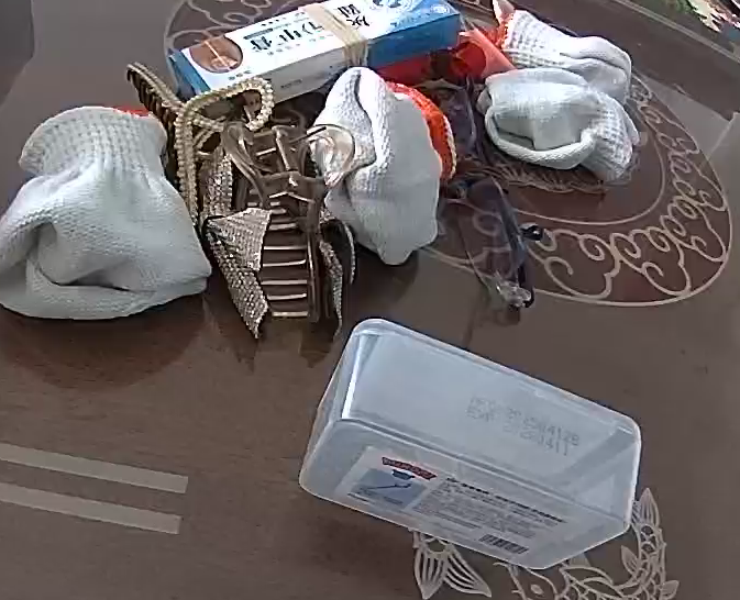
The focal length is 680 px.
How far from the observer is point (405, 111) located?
24.3 centimetres

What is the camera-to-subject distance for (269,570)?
0.610ft

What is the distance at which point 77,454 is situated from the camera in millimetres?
191

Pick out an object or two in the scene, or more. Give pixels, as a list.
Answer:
- clear rectangular plastic box (473, 459)

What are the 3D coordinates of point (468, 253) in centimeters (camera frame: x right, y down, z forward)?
(4.4, -2.1, 29.6)

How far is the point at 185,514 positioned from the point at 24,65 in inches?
10.17

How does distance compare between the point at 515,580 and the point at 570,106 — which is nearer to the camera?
the point at 515,580

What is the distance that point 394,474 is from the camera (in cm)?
17.6

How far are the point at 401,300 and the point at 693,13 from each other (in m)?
1.005

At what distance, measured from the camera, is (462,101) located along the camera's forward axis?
0.339m

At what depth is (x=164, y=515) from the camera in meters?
0.187

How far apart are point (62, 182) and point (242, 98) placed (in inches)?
4.34

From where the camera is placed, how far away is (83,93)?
0.995ft

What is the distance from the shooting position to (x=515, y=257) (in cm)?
30.0

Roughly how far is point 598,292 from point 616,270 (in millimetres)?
24

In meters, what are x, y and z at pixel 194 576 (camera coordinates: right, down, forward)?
(-0.049, 0.079, 0.178)

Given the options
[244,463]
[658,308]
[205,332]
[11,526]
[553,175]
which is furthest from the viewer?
[553,175]

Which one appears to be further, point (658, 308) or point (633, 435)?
point (658, 308)
